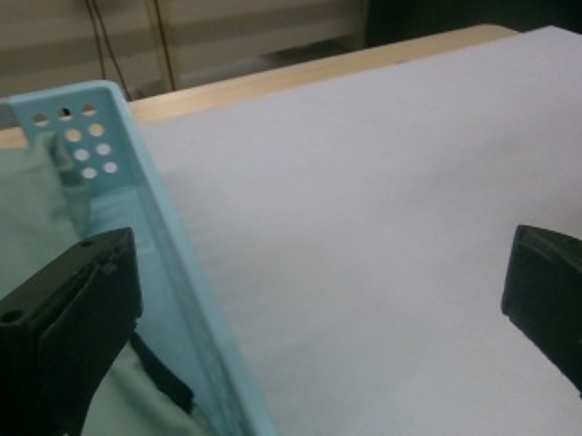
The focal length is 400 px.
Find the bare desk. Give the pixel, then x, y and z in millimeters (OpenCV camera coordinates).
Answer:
[370,200], at (59, -13, 297)

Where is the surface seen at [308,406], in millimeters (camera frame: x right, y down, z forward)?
(8, 89, 187)

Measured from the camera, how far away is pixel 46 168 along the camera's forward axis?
8.14 inches

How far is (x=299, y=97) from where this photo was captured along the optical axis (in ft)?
1.38

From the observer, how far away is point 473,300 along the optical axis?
233 mm

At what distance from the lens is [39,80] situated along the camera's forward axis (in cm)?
120.5

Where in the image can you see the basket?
(160, 237)

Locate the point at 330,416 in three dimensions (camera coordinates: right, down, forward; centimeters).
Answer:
(1.8, 9.3, 18.4)

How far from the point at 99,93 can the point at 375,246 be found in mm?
209

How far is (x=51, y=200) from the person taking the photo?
199 mm

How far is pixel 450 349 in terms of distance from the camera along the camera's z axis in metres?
0.21

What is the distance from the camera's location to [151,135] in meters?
0.36

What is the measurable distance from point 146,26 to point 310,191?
127.8cm

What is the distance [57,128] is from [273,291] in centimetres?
18.1

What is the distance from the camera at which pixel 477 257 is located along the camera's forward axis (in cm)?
25.7

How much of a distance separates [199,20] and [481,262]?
1429mm

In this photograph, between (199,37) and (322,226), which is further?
(199,37)

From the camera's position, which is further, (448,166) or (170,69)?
(170,69)

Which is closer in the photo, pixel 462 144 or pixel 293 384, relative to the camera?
pixel 293 384
